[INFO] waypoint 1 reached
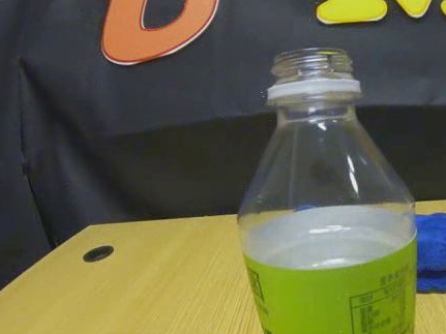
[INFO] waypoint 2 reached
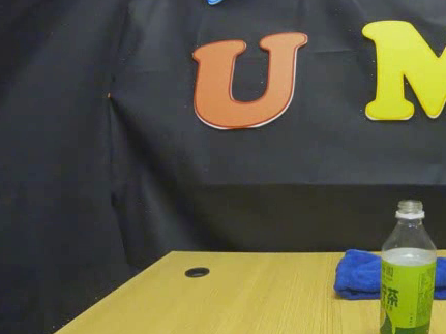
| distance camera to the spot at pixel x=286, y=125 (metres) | 0.738 |
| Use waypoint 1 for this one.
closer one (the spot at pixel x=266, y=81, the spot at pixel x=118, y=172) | spot at pixel x=266, y=81 |
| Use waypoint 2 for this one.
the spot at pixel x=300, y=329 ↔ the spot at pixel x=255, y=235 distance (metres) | 0.386 |
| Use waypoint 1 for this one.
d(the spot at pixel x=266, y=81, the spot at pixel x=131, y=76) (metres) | 0.253 |
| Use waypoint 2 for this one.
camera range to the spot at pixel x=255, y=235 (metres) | 0.756 |
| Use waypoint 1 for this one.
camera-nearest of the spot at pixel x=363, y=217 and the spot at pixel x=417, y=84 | spot at pixel x=363, y=217 |
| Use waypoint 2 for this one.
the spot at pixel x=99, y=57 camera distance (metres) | 0.848 |
